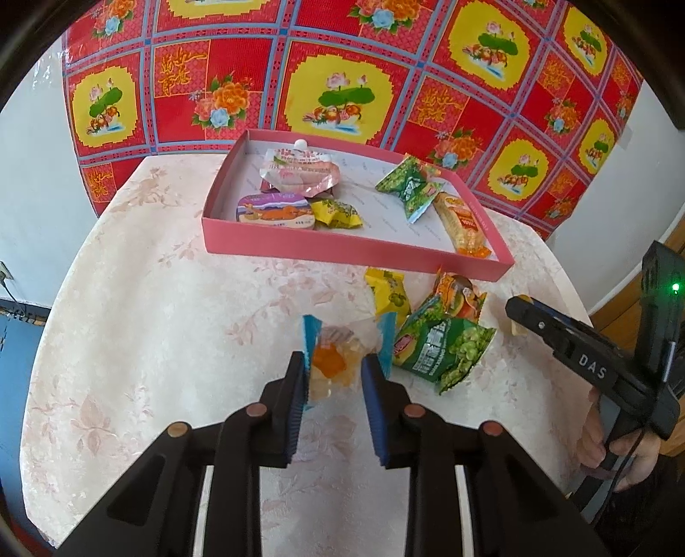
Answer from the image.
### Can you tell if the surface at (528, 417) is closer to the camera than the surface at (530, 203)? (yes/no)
Yes

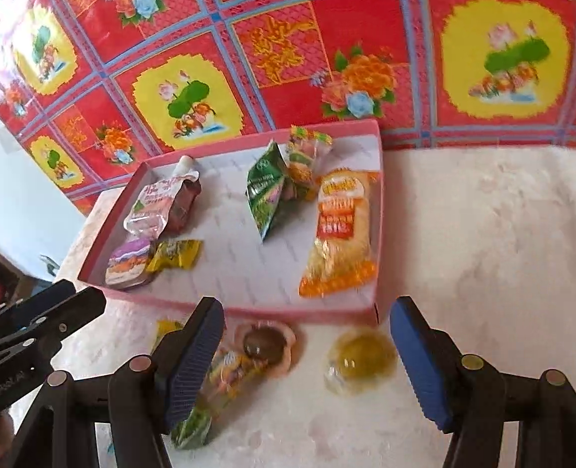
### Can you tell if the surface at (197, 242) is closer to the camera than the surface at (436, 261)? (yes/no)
No

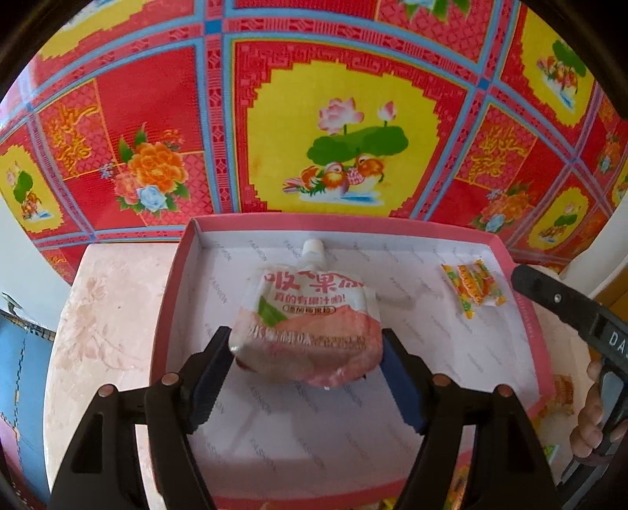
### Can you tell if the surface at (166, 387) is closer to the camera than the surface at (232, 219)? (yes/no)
Yes

